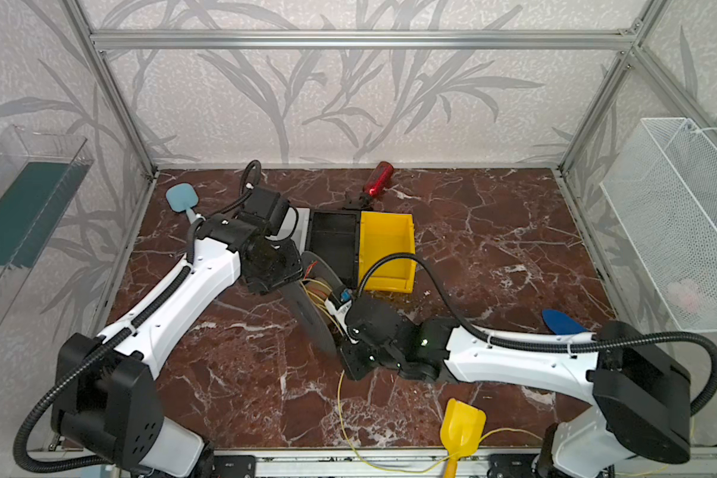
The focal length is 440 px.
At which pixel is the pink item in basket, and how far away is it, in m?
(685, 292), 0.744 m
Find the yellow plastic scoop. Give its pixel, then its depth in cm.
(462, 423), 80.4 cm
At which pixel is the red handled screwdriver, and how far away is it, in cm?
(382, 175), 118.3 cm
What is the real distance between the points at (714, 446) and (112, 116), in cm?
144.2
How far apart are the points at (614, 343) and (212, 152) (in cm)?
105.8
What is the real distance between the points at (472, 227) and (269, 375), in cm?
60.1
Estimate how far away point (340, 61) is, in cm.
103.5
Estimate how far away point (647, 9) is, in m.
0.918
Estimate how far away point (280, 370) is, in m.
0.879
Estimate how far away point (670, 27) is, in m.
0.898
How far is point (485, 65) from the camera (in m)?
1.052
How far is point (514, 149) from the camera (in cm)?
125.1
